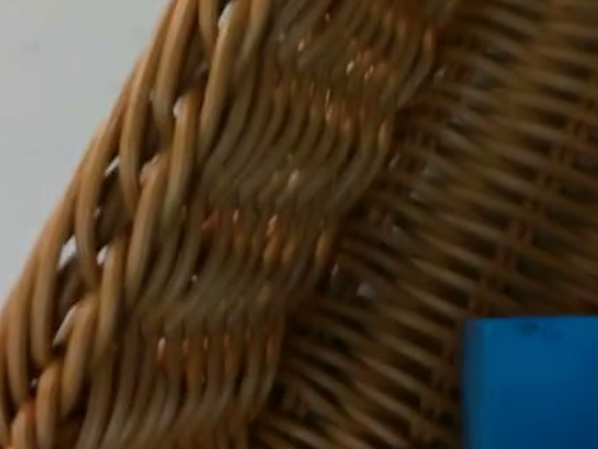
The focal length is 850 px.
**Question:** How far does the spot at pixel x=150, y=392 lie from the point of view of this shot?
**Answer:** 13.8 cm

**Question:** how far between the spot at pixel x=516, y=343 and the spot at pixel x=278, y=368
**Answer:** 7.0 cm

**Question:** From where the camera is, is the spot at pixel x=491, y=25 the more distant one compared to the spot at pixel x=516, y=343?
**Answer:** yes

